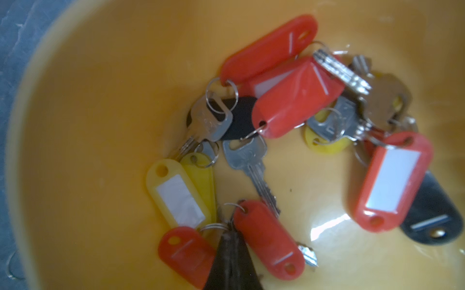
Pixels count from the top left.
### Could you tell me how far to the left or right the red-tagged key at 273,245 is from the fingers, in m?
Approximately 0.023 meters right.

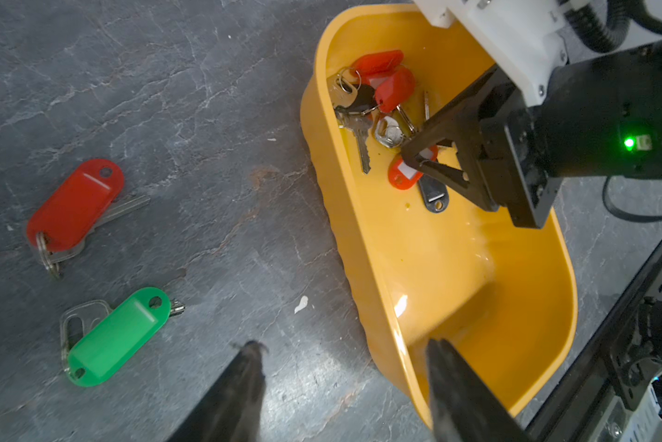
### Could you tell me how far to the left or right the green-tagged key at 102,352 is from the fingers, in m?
Approximately 0.119 meters left.

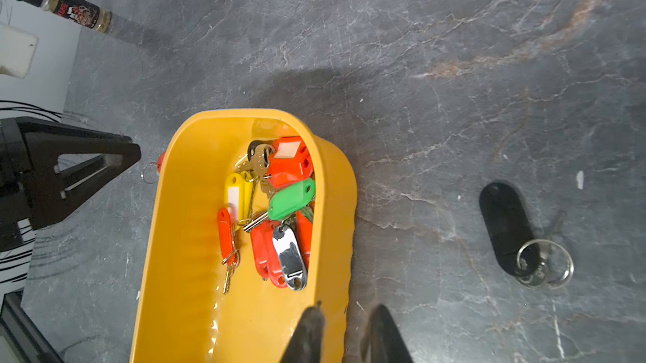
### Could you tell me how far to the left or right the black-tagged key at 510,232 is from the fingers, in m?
Approximately 0.092 meters right.

